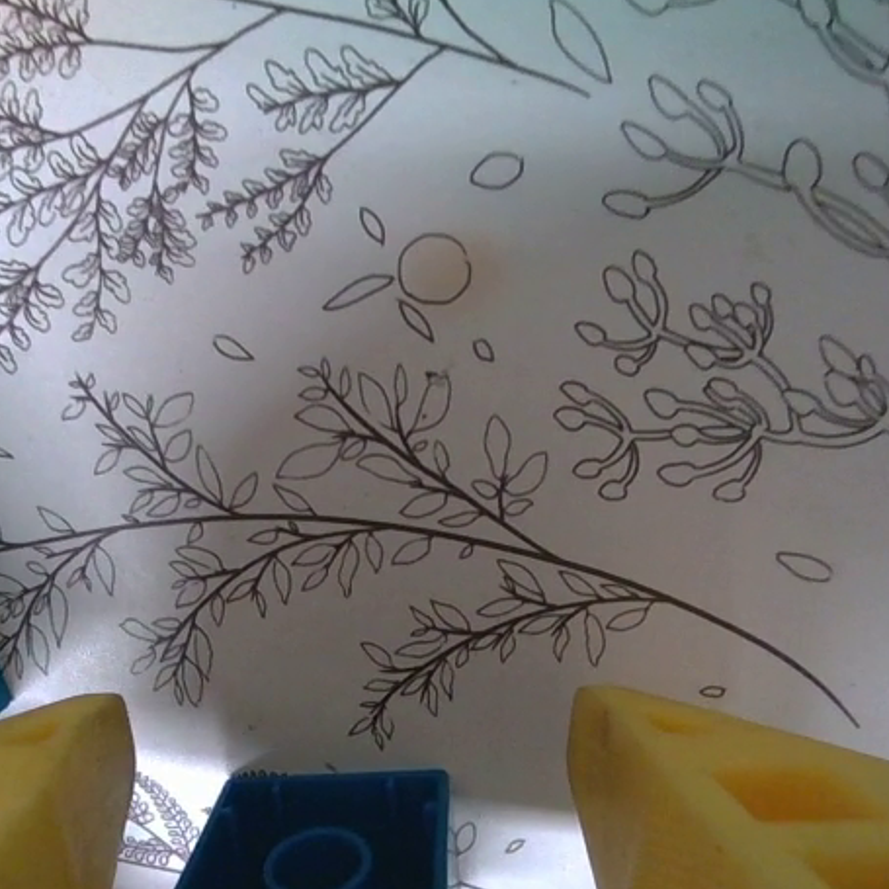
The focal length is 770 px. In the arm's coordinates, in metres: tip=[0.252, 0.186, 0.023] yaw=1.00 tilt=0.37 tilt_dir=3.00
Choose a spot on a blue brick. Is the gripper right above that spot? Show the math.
Blue brick: pixel (321, 856)
Going straight down, the gripper lands at: (363, 687)
Offset right in the picture ≈ -0.004 m
Offset up in the picture ≈ -0.018 m
Picture right, in the arm's axes = (cos(yaw), sin(yaw)) = (cos(1.00), sin(1.00)) = (0.540, 0.841)
Picture up, in the arm's axes = (-sin(yaw), cos(yaw)) = (-0.841, 0.540)
Move = offset right * picture right + offset up * picture up = -0.004 * (0.540, 0.841) + (-0.018) * (-0.841, 0.540) = (0.013, -0.013) m
Goal = tip + move = (0.252, 0.186) + (0.013, -0.013) = (0.265, 0.173) m
Length of the move = sqrt(0.013^2 + (-0.013)^2) = 0.018 m
Lined up (within 0.02 m)? 0.018 < 0.02, so yes
